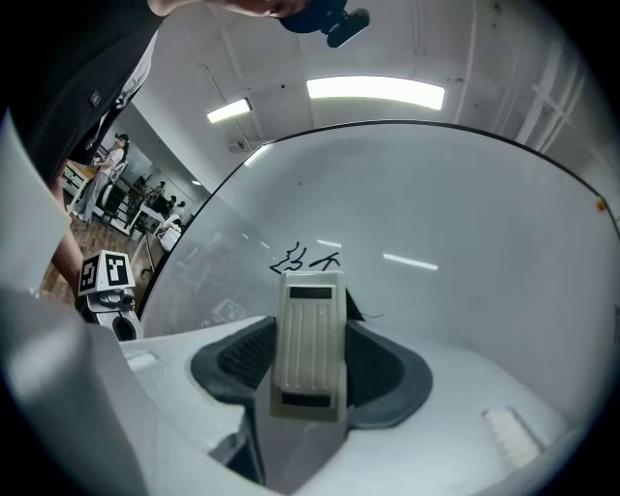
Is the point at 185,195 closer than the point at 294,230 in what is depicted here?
No

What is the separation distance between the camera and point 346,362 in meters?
0.082

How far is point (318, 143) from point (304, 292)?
38.0 centimetres

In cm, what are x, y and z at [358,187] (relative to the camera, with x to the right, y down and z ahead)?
(6.8, -8.8, 19.8)

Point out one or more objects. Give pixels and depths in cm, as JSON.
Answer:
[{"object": "ribbed eraser", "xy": [308, 344], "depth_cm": 9.1}]

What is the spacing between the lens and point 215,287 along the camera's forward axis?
0.692 ft

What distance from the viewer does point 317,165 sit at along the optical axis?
0.273m

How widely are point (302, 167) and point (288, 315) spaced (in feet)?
0.965

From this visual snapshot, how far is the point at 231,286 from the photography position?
19.7 centimetres

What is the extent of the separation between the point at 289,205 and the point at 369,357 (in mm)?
224

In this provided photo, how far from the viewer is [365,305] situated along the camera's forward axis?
0.123 meters

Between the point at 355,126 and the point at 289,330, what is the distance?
47.2 centimetres

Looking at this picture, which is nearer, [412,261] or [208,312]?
[412,261]

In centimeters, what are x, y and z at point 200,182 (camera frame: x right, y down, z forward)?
(-297.6, -175.5, 318.7)

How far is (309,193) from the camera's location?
0.233 m

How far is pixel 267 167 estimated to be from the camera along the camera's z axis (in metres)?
0.378

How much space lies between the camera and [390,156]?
209 millimetres

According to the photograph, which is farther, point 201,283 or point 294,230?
point 201,283
